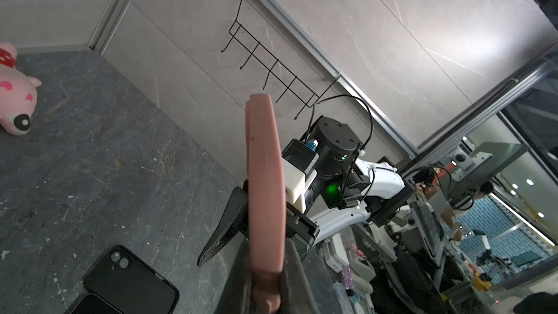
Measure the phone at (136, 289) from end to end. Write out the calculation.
True size ~ 15.2 cm
Opposite edges: (97, 262), (171, 313)
Size in the image = sqrt((171 - 97)**2 + (313 - 262)**2) = 90 px
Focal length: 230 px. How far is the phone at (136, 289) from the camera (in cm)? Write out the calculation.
Distance from the camera = focal length * true size / size in the image = 230 * 15.2 / 90 = 38.8 cm
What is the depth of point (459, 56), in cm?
65.9
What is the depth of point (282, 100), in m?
0.764
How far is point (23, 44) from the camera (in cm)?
57.9
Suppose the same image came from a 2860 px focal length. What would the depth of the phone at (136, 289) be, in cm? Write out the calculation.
Distance from the camera = focal length * true size / size in the image = 2860 * 15.2 / 90 = 483.0 cm
